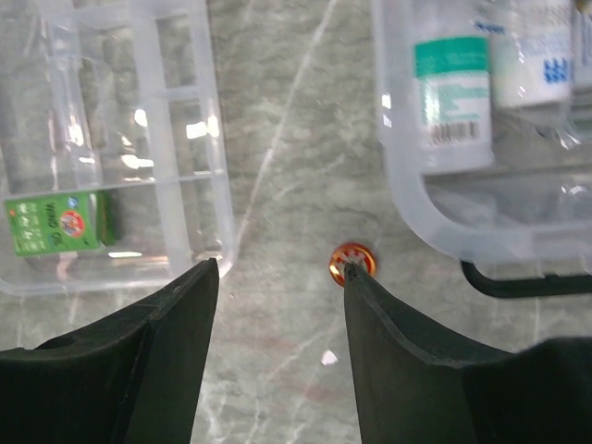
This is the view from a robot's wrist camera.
Question: Between the small red cap at (351, 253) and the lid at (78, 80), which has the smaller pixel column number, counting from the image's left edge: the small red cap at (351, 253) or the lid?
Answer: The lid

Question: To turn away from the lid, should the wrist camera pan left or right?
Answer: Right

Question: Which is horizontally closer to the left edge of the image, the small red cap at (351, 253) or the green packet at (59, 222)?
Answer: The green packet

Question: If the wrist camera were rolled a full turn about its viewing axis before the shot, which side of the bottle at (451, 79) would the green packet at (59, 222) appear on, left or right?
Answer: Left

